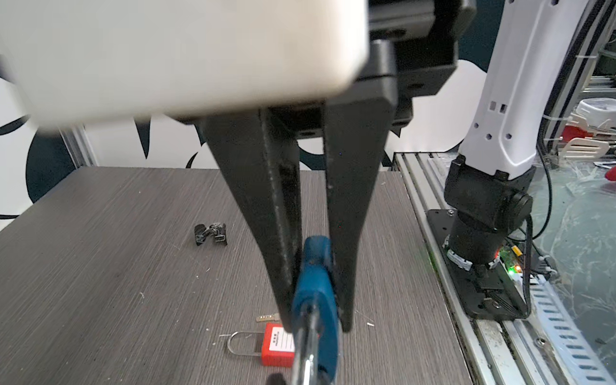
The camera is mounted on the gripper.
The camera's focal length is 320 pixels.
Input: Could you tell me how far apart the blue padlock seen at (313, 295) and the spot at (410, 239) really are in inches? A rough figure will do.
Output: ~17 inches.
Input: Along the viewing direction, how far away is the blue padlock seen at (313, 295) in inches? A rough figure will do.
Output: ~4 inches.
Input: checking depth order, the spot at (106, 288) or the spot at (384, 340) nearer the camera?
Output: The spot at (384, 340).
Input: For this image, determine the depth of the spot at (92, 319). I need it in inches. A rough figure will do.
Output: ~15 inches.
Input: From the spot at (222, 302), how far is the spot at (603, 155) in inches? A rough figure will do.
Output: ~32 inches.
Input: Can you tell how far the spot at (222, 302) is from the camera in inches? A rough figure will do.
Output: ~16 inches.
Input: Compute the depth of the spot at (603, 155) in camera coordinates. I need it in inches. A rough figure will do.
Output: ~28 inches.
Input: Is the spot at (410, 239) nearer the camera than the spot at (308, 367) is? True or false?
Output: False.
